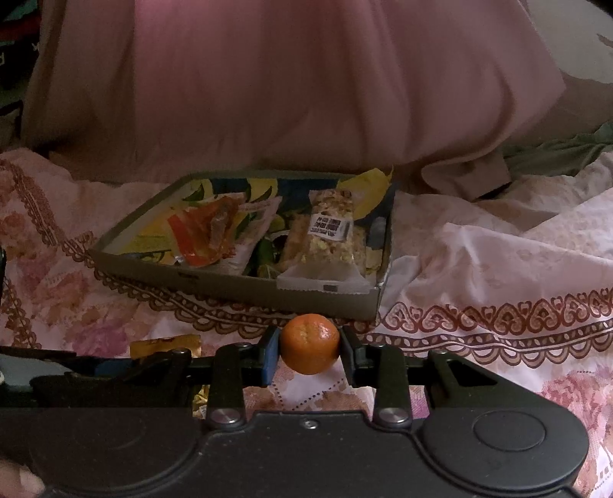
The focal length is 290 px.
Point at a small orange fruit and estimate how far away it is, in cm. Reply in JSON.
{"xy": [309, 339], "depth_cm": 12.3}
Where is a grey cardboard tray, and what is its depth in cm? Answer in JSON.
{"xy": [263, 293], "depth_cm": 22.3}
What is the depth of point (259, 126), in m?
0.519
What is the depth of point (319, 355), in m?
0.121
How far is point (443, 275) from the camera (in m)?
0.220
